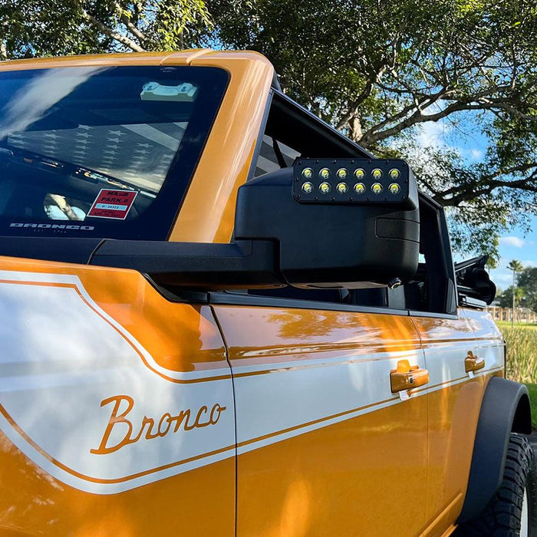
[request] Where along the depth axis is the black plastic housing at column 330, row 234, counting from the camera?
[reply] 4.3 feet
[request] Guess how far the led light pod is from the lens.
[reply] 4.3 feet
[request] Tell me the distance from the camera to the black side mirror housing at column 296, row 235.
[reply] 4.3 feet
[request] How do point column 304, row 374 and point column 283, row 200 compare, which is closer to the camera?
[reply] point column 283, row 200
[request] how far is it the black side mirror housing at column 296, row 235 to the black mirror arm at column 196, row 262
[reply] 0.5 feet
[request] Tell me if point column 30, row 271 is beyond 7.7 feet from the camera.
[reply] no
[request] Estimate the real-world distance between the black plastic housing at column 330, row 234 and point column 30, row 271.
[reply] 1.2 feet
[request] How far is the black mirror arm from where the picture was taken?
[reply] 4.5 feet
